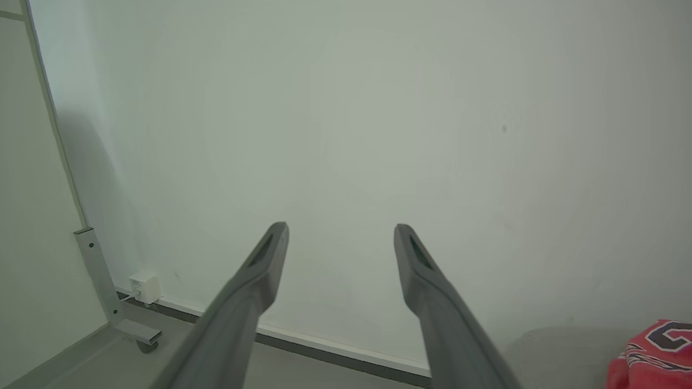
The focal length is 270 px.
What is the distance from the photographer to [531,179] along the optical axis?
436mm

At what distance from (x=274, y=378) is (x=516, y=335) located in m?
0.581

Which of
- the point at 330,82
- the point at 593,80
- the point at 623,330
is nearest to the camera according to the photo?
the point at 623,330

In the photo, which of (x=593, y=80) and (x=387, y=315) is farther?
(x=387, y=315)

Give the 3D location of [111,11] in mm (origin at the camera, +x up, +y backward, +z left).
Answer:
(460, -660, 587)

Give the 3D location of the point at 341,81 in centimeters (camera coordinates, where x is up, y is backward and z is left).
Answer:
(20.7, -50.8, 1.0)

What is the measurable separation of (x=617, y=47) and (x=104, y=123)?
1.155 meters

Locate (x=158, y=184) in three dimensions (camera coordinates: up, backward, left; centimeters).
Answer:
(2.9, -74.6, 53.1)

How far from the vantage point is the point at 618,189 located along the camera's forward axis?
397mm

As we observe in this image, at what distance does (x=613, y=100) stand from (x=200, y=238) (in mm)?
915

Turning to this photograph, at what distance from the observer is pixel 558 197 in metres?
0.429

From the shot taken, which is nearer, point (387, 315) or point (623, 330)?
point (623, 330)

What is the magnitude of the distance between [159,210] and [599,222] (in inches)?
40.21

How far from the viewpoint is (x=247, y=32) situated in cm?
55.0

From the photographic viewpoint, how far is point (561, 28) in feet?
1.250

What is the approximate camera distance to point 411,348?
0.598 metres

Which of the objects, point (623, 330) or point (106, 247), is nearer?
point (623, 330)

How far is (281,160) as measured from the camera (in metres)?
0.592

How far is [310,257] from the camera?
63.0cm

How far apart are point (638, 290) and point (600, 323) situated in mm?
85

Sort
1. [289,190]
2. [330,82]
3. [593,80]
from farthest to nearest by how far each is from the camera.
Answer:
[289,190] → [330,82] → [593,80]

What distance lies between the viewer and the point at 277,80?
55.1 centimetres

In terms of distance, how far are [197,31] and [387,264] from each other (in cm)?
64.9
